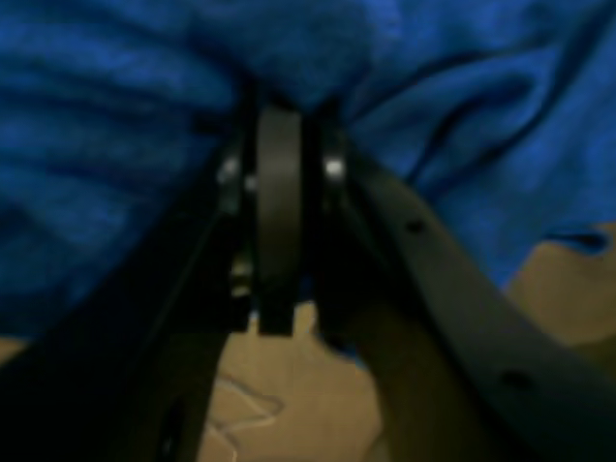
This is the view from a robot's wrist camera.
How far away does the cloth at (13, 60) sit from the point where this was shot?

Around 10.5 centimeters

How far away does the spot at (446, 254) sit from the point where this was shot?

Around 7.7 centimeters

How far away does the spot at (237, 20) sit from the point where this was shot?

Around 10.6 centimeters

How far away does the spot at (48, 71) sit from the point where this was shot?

Around 10.7 centimeters

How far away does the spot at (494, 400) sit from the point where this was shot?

Around 5.5 centimeters

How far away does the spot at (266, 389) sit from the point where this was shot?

Around 118.3 centimeters

